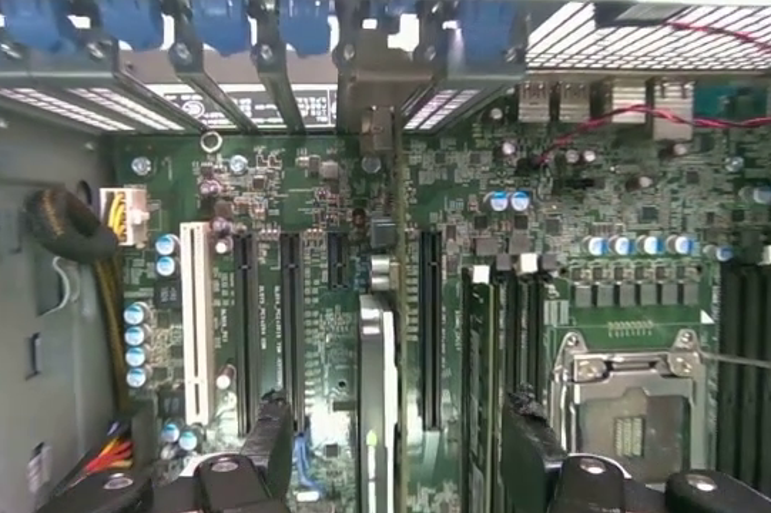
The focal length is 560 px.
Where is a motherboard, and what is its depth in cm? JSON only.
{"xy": [500, 255], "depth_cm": 24.0}
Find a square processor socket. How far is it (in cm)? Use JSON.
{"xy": [630, 408], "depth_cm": 26.2}
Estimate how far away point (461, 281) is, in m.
0.26
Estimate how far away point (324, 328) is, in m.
0.25
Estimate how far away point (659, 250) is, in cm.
25.5
